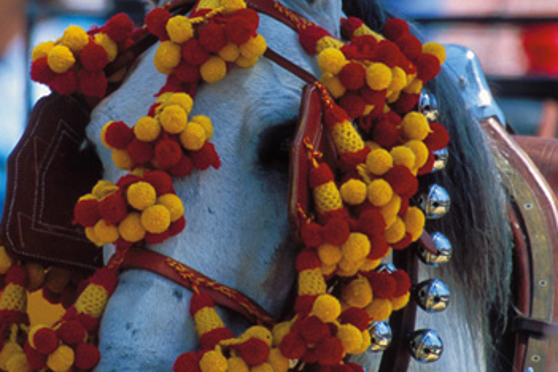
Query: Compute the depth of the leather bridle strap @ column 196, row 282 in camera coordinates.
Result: 1.80 m
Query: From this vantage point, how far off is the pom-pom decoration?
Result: 1.83 m
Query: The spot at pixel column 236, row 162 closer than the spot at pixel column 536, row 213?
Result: Yes
